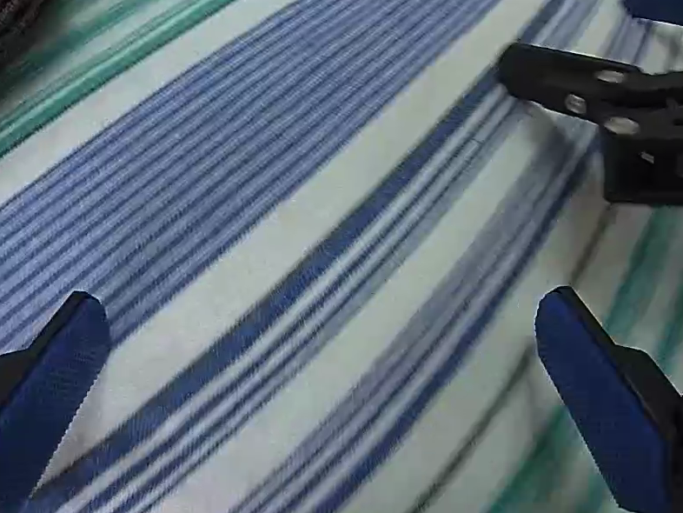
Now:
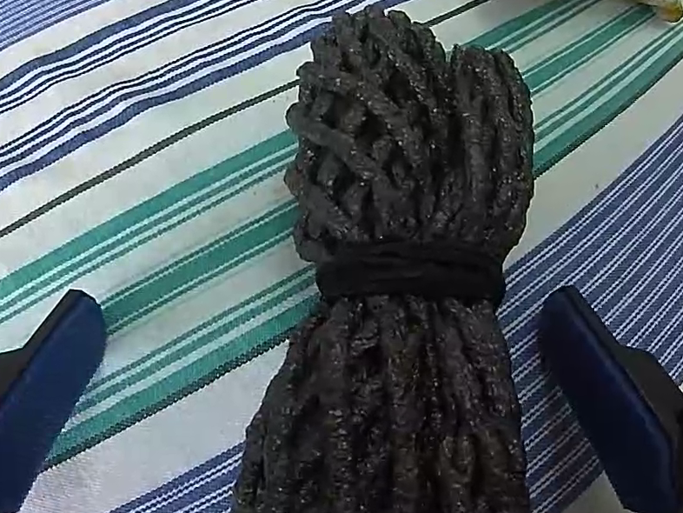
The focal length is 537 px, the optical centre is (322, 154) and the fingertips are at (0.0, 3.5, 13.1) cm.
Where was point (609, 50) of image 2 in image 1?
out of view
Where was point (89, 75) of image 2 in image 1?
out of view
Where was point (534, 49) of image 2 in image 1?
[94, 7]
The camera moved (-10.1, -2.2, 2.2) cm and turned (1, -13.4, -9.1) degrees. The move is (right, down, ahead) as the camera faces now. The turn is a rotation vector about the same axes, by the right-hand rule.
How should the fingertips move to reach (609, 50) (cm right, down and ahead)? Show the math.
Match in image 1: out of view, so can't triangulate
Depth ~ 16.5 cm
Right of the camera ~ 10.0 cm
Down from the camera ~ -3.6 cm
Offset = (right, down, depth) - fingertips = (10.0, -3.6, 16.5) - (0.0, 3.5, 13.1) = (10.0, -7.1, 3.4) cm
Would closing now pinch that exact spot? no
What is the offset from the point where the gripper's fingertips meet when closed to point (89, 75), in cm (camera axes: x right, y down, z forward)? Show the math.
Match in image 1: out of view, so can't triangulate
Depth ~ 15.6 cm
Right of the camera ~ -7.3 cm
Down from the camera ~ -2.5 cm
Offset = (right, down, depth) - fingertips = (-7.3, -2.5, 15.6) - (0.0, 3.5, 13.1) = (-7.3, -6.0, 2.5) cm
Would closing now pinch that exact spot? no
